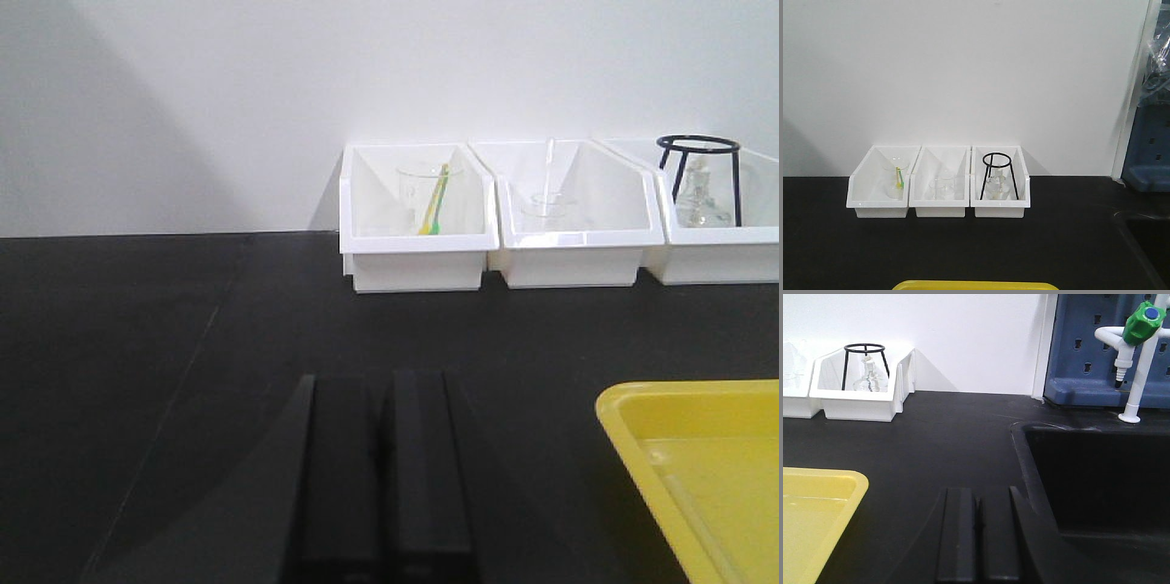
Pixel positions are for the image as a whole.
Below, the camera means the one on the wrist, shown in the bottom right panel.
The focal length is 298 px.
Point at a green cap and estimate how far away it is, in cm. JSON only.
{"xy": [1139, 330], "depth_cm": 41.0}
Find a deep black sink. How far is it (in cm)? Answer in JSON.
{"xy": [1097, 482], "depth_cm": 65.6}
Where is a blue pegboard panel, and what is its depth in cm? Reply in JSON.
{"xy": [1085, 348], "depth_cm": 73.1}
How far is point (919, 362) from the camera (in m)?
0.775
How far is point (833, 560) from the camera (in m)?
0.299
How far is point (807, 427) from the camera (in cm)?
57.3
